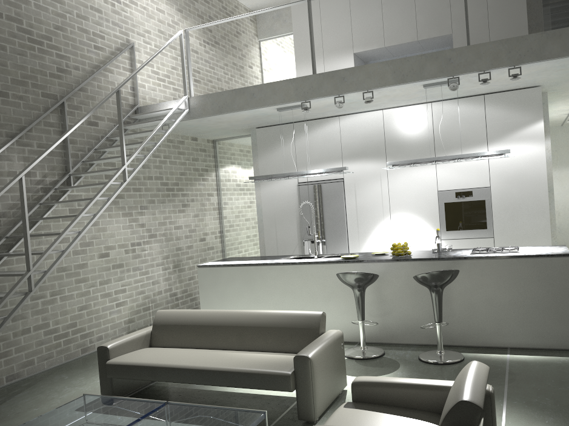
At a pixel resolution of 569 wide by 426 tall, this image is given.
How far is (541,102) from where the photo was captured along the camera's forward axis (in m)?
7.13

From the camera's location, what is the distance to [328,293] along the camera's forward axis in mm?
6407

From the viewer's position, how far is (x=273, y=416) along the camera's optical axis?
426cm

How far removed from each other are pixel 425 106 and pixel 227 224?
4104mm

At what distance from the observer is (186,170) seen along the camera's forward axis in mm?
9027

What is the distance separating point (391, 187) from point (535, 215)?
1.96 m

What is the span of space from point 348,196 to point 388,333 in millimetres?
2658

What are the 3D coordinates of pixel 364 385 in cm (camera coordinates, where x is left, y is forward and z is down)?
(-50, 333, 107)

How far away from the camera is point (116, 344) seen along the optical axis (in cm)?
490

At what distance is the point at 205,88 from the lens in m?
9.74

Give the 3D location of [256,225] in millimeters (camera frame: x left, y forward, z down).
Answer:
(499, 9601, 223)

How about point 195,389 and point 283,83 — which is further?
point 283,83

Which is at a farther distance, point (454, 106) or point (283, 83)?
point (454, 106)

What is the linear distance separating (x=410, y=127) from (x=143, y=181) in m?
3.99

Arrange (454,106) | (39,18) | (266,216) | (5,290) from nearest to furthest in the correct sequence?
(5,290)
(39,18)
(454,106)
(266,216)

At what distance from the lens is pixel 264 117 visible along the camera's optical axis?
7886 mm

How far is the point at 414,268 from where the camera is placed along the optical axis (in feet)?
19.6

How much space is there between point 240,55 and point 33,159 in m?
5.97

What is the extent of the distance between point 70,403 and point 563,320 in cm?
466

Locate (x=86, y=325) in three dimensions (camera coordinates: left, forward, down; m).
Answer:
(2.49, 6.73, 1.42)

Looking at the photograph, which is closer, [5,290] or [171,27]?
[5,290]

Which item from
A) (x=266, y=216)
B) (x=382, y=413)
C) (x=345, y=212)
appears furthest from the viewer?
(x=266, y=216)

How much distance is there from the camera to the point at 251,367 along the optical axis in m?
4.21
